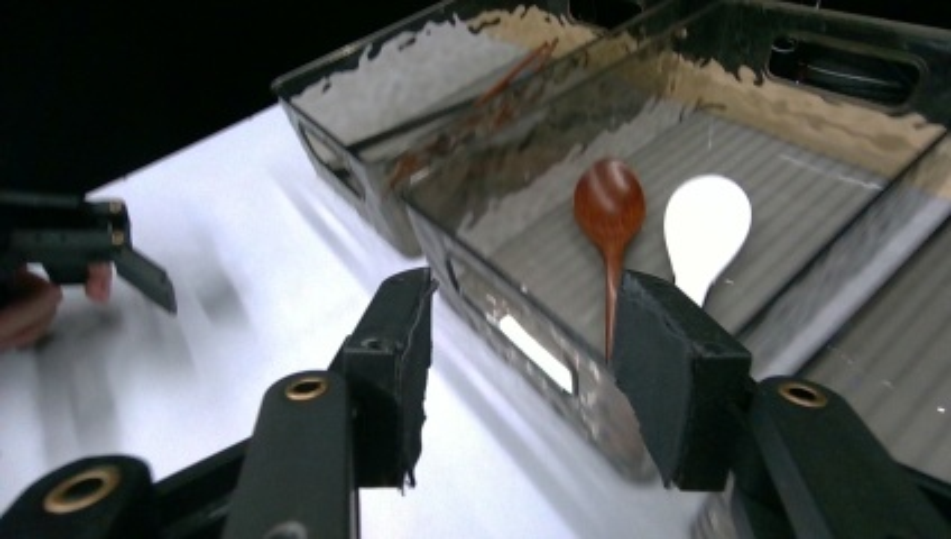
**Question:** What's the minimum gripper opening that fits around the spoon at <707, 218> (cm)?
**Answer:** I'd put it at 4.3 cm.

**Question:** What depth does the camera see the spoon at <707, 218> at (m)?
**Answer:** 0.260 m from the camera.

